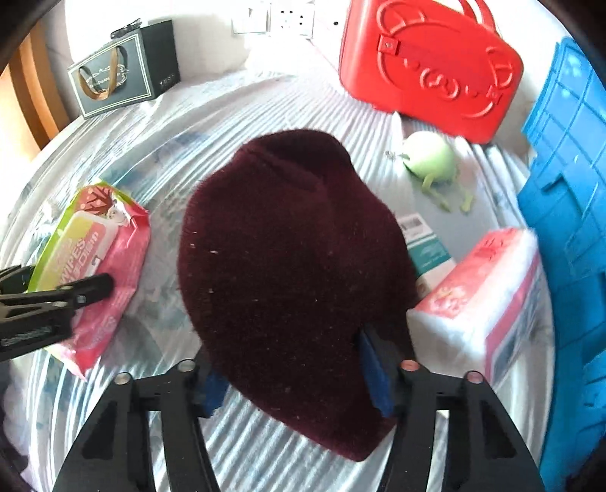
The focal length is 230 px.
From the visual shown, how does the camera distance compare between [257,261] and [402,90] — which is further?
[402,90]

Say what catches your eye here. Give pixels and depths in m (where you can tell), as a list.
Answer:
- green toy (428, 155): 0.206 m
- blue crate (568, 227)
- wipes pack (95, 257)
- red plastic case (428, 64)
- dark gift bag (125, 68)
- tissue pack (481, 303): 0.083 m

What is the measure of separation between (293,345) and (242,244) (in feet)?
0.15

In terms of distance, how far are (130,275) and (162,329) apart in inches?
1.97

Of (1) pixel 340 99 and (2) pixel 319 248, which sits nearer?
(2) pixel 319 248

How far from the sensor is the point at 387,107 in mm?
297

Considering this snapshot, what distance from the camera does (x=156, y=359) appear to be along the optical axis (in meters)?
0.13

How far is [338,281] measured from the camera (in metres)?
0.10

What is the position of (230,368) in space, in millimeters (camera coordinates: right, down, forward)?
(-26, 43, 80)

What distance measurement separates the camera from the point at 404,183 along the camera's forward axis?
0.22 meters

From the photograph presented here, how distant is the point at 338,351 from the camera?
96 mm

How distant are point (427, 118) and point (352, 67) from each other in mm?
145

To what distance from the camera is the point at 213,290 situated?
0.285 feet

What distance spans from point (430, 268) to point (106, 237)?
24.3cm

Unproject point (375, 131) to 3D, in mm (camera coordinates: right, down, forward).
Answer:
(107, -176, 277)

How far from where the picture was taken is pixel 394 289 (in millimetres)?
116

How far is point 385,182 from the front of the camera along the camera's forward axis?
22.4 cm

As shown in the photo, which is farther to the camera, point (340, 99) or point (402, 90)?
point (340, 99)
